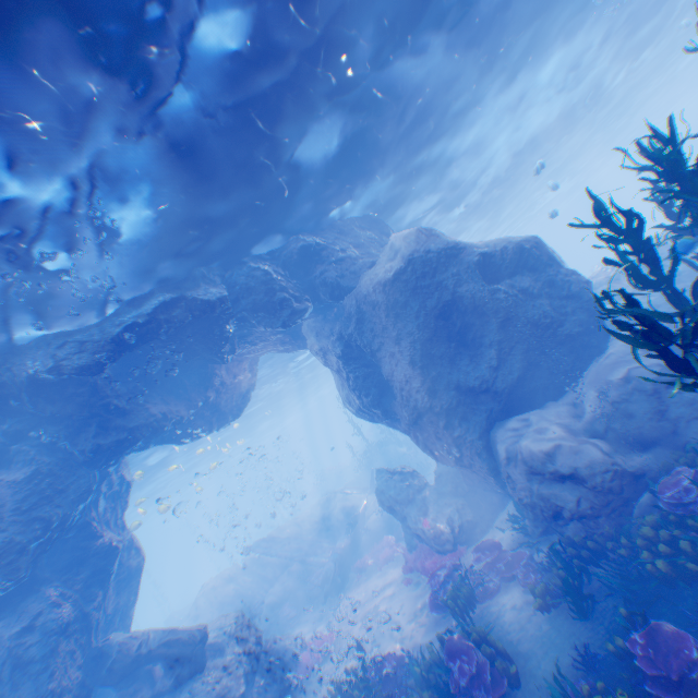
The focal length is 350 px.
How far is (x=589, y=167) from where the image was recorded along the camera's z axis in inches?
1772

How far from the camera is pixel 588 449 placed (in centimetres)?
801

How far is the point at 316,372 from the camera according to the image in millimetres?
40781

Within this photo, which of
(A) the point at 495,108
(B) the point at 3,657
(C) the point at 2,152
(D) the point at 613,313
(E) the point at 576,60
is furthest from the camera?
(E) the point at 576,60

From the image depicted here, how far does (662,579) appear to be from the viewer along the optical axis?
6641 mm

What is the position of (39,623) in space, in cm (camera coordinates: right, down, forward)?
(-824, 731, 930)

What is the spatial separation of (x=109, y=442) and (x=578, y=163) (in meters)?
47.6

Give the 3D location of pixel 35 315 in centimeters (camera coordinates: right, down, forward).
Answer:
(-753, -80, 838)

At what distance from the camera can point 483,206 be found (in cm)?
2703

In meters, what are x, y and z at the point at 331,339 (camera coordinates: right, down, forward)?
(-0.69, -0.35, 13.30)

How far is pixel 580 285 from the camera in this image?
10.6 m

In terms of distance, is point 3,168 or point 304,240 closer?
point 3,168

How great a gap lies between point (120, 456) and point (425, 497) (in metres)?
11.5

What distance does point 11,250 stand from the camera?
675cm

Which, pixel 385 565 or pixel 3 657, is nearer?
pixel 3 657

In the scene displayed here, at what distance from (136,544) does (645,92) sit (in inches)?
1896

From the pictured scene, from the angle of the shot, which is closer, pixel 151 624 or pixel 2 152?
pixel 2 152

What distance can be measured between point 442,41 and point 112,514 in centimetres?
1881

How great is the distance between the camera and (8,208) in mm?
6121

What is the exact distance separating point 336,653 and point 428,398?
998cm

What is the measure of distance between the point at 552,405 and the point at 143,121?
12389mm

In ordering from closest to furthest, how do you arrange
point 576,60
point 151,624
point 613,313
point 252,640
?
point 613,313 → point 252,640 → point 576,60 → point 151,624

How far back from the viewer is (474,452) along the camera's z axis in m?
11.4
